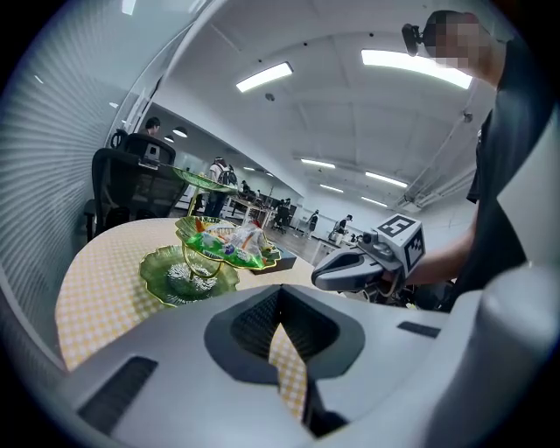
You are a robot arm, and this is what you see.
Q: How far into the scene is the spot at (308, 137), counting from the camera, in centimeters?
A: 394 cm
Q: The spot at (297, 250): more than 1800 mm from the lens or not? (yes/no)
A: yes
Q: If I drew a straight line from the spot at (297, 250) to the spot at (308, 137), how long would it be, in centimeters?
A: 368 cm
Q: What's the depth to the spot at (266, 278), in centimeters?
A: 48 cm
